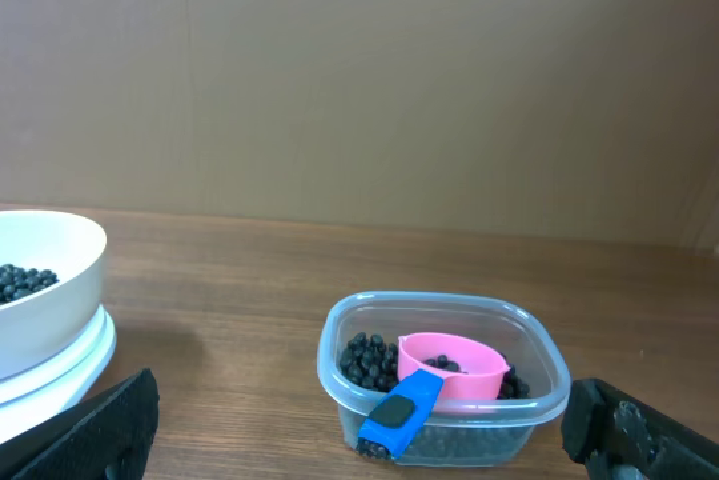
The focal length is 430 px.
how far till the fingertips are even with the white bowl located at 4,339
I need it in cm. 13.3 centimetres
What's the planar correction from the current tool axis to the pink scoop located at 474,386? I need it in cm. Right 6.5 centimetres, down 12.1 centimetres
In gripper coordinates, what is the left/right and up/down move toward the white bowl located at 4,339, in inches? Left 8.6 inches, down 3.5 inches
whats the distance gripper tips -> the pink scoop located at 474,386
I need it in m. 0.191 metres
